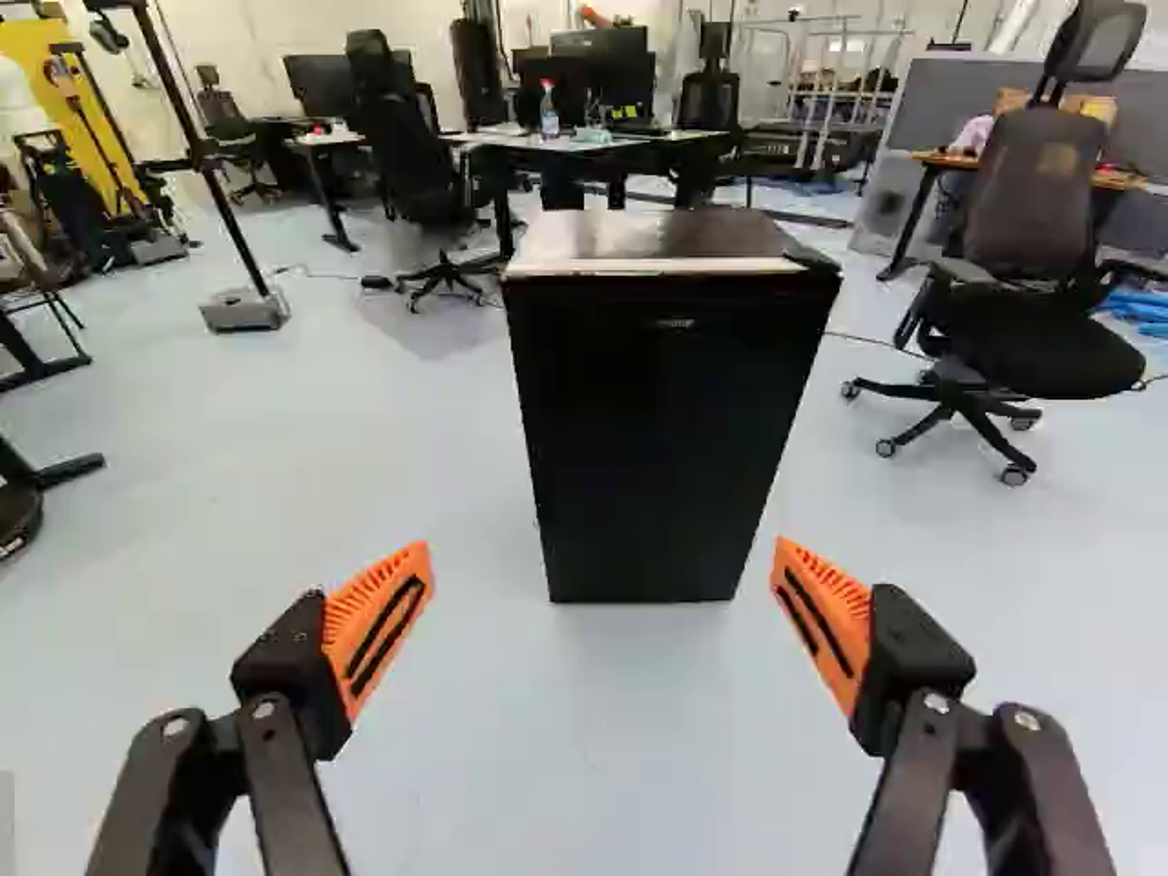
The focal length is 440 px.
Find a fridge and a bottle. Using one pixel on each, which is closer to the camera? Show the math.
Fridge: pixel (668, 449), depth ≈ 78.2 cm
Bottle: pixel (550, 108), depth ≈ 211.3 cm
Compare the depths: 78.2 < 211.3
Closer: fridge
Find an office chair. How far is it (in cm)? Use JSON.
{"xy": [1024, 331], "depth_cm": 127.8}
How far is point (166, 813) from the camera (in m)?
0.082
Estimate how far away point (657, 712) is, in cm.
91.1
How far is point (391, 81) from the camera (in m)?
1.771
